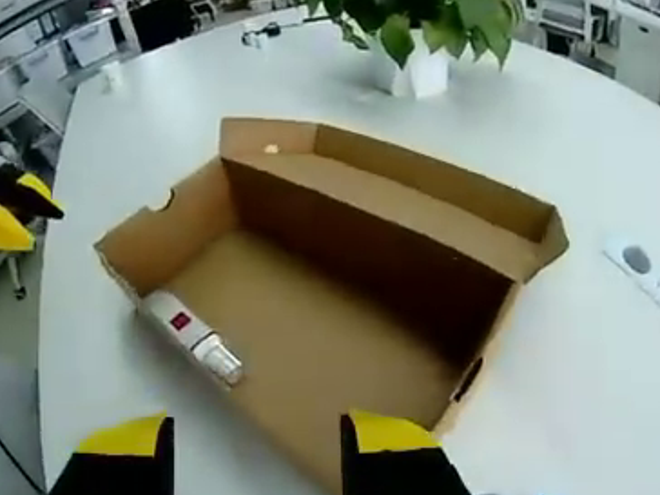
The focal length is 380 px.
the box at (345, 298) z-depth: 32.7 cm.
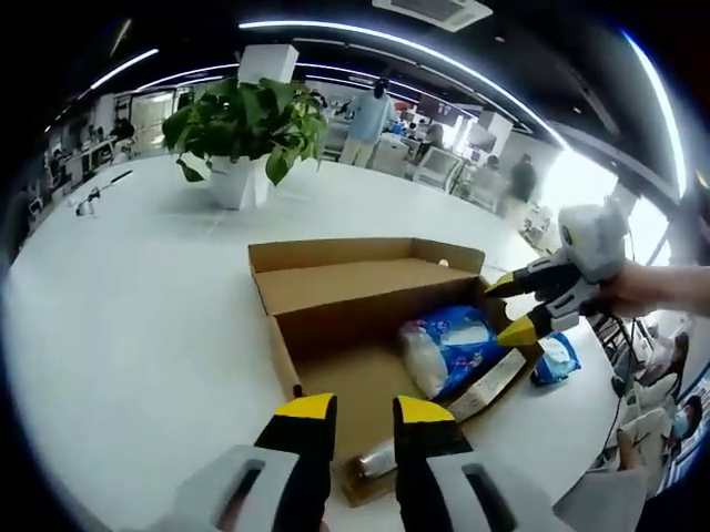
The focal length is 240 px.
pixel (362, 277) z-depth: 29.1 cm.
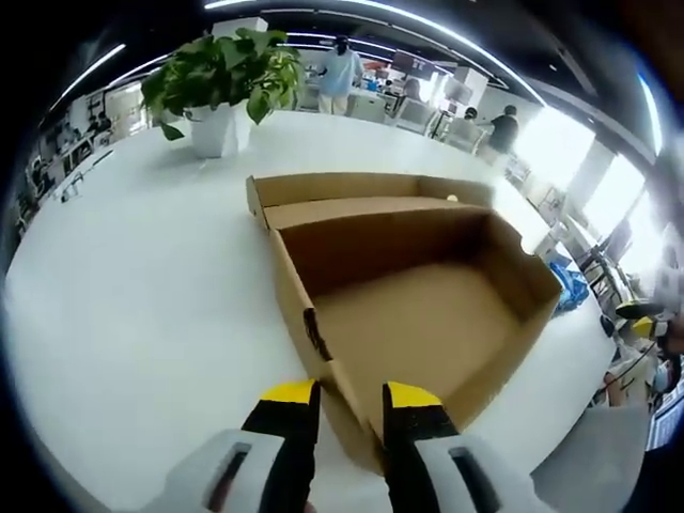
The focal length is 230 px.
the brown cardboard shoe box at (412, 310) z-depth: 22.3 cm.
